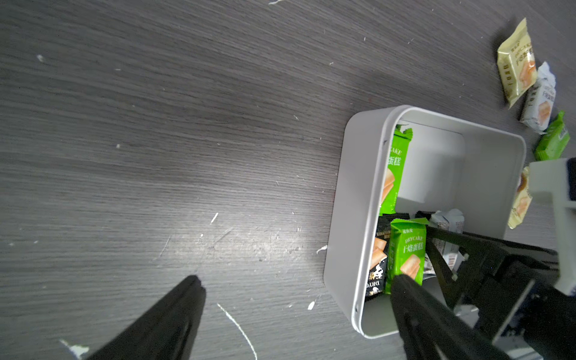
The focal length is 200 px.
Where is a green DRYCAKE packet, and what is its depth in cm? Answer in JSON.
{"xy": [400, 139], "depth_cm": 17.9}
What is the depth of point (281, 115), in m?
0.17
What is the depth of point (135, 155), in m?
0.14
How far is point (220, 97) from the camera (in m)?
0.15
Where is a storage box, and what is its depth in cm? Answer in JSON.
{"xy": [465, 159], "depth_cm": 25.7}
